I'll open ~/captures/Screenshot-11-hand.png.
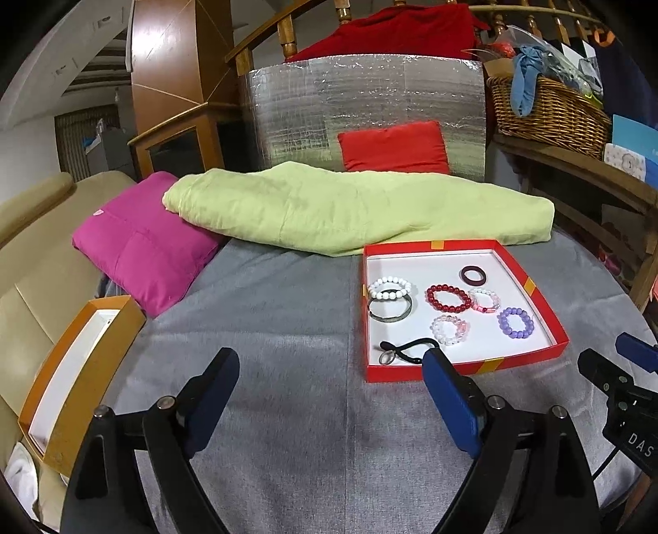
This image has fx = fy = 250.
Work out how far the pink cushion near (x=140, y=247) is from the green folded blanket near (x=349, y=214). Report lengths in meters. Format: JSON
{"value_m": 0.447}
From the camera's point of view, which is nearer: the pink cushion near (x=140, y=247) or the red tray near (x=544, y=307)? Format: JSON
{"value": "red tray"}
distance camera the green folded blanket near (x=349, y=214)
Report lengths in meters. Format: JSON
{"value_m": 0.486}
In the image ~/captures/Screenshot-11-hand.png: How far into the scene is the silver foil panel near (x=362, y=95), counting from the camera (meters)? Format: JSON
{"value_m": 0.788}
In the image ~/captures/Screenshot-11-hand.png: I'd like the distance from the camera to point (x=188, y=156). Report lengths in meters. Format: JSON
{"value_m": 0.796}
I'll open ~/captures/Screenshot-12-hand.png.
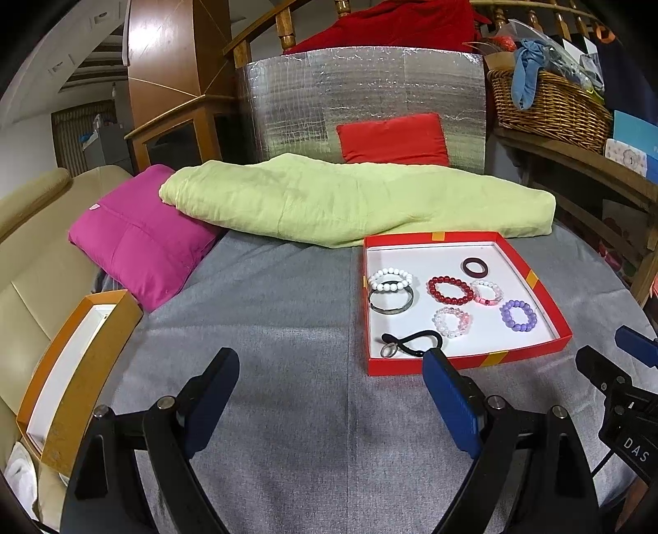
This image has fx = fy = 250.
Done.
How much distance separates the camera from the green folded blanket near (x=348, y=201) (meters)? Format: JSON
{"value_m": 0.479}
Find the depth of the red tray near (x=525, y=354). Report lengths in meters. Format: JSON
{"value_m": 0.213}
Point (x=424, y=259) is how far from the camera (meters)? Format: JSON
{"value_m": 0.406}
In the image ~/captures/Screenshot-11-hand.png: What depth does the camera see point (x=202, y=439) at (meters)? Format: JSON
{"value_m": 0.067}
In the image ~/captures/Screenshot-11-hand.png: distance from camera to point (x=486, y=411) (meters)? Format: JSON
{"value_m": 0.064}
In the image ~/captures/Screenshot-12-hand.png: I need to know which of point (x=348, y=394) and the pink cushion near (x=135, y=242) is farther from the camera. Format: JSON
{"value": "pink cushion near (x=135, y=242)"}
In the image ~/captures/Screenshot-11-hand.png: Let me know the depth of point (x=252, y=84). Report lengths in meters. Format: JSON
{"value_m": 0.777}
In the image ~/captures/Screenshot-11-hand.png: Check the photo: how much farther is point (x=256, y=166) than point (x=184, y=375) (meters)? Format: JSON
{"value_m": 0.718}
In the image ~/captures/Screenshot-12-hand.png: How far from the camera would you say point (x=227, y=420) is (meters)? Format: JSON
{"value_m": 0.222}
